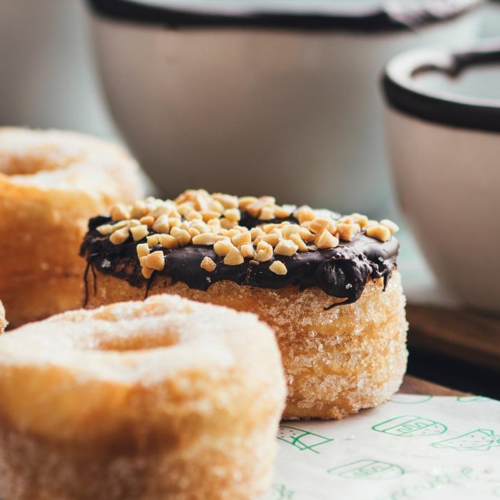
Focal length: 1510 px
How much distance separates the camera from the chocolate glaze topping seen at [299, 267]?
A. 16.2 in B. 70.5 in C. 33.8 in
A
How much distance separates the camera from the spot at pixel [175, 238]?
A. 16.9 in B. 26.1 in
A
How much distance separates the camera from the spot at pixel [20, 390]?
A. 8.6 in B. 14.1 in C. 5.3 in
B
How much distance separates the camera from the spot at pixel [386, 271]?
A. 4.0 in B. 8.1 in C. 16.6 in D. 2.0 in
C
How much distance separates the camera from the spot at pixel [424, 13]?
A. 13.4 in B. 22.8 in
B
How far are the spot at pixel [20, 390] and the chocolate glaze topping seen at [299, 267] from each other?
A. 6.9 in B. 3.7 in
B
